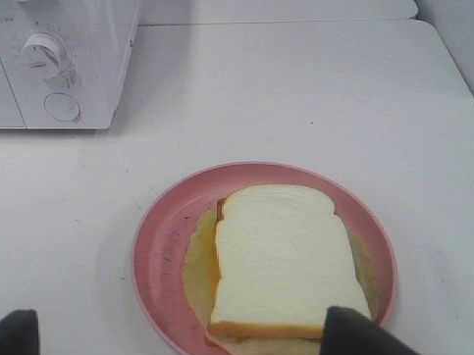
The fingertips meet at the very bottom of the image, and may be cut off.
Operator: How far must I push the gripper forward so the fingertips line up with the pink plate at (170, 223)?
Robot: 31.0 centimeters
Operator: For the dial at (45, 56), give the up-or-down offset from the gripper's boresight in the wrist image.
Robot: Up by 4.9 centimeters
Operator: Distance the end effector must still advance to draw even with the dial at (45, 56)?
Robot: 36.7 centimeters
Operator: What distance lies between the round button at (60, 105) and the tips of the gripper?
Robot: 43.0 centimeters
